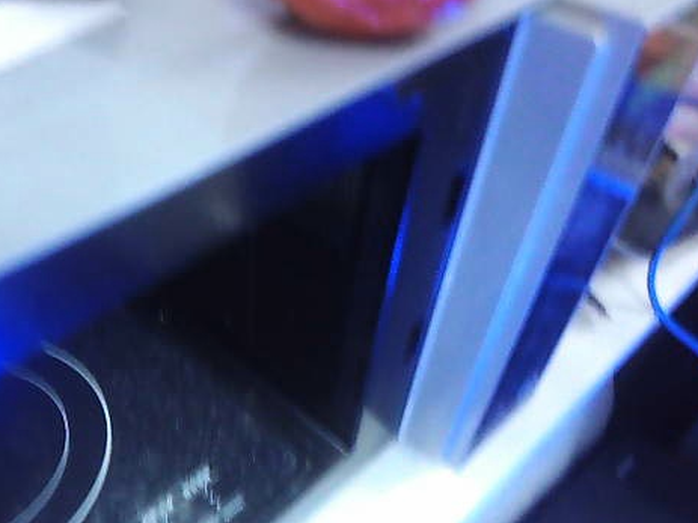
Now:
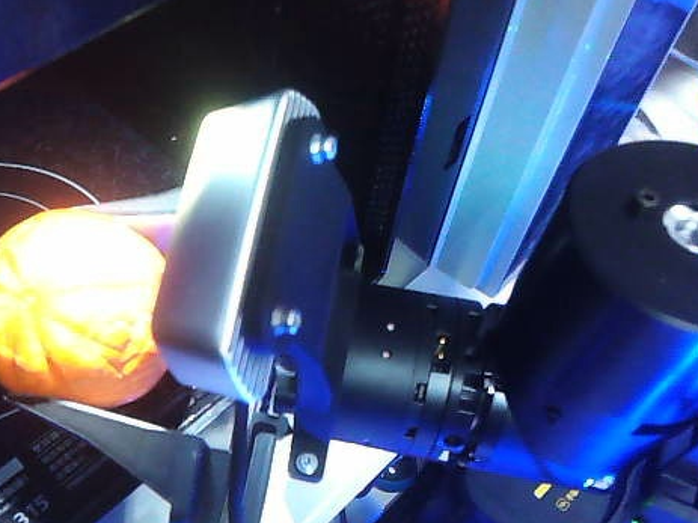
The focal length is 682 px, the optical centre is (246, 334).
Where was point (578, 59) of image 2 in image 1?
[514, 277]
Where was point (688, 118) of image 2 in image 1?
[635, 299]
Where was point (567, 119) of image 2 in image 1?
[510, 322]
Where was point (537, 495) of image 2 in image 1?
out of view
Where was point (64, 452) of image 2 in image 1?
out of view
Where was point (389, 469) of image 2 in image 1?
out of view
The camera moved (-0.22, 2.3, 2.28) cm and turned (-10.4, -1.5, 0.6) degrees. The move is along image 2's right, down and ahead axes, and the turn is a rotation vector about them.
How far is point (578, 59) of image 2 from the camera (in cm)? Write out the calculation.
Same point in image 1: (514, 277)
Lens distortion: small
Corrected for the turn = (514, 277) rotated by (10.4, 1.5, -0.6) degrees = (543, 145)
Shift in y = 145 - 59 = 86 px
Pixels from centre = 145 - 334 = -189 px
Depth = (focal length × move down - pixels from centre × move ahead) / shift = (682 × 2.3 - (-189) × 2.28) / 86 = (1568.6 - (-430.92)) / 86 = 1999.52 / 86 = 23.3 cm
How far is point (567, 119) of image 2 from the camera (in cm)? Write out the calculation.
Same point in image 1: (510, 322)
Lens distortion: small
Corrected for the turn = (510, 322) rotated by (10.4, 1.5, -0.6) degrees = (536, 193)
Shift in y = 193 - 119 = 74 px
Pixels from centre = 193 - 334 = -141 px
Depth = (focal length × move down - pixels from centre × move ahead) / shift = (682 × 2.3 - (-141) × 2.28) / 74 = (1568.6 - (-321.48)) / 74 = 1890.08 / 74 = 25.5 cm
